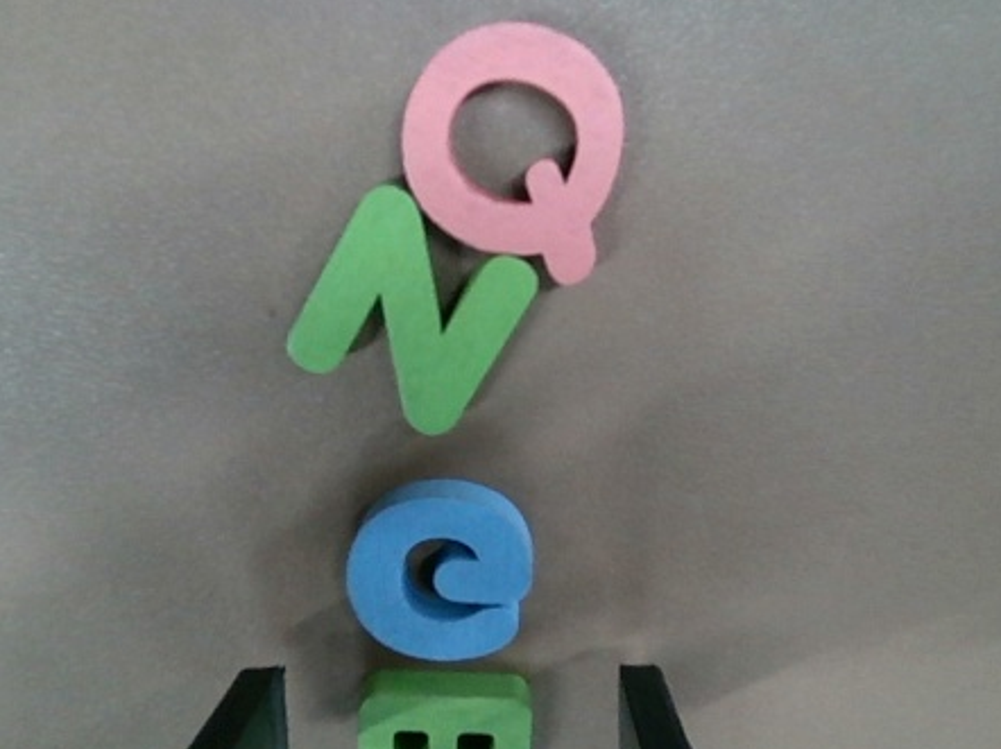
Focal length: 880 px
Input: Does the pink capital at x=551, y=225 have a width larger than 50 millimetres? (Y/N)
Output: N
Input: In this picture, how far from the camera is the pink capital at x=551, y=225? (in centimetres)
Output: around 13.6 centimetres
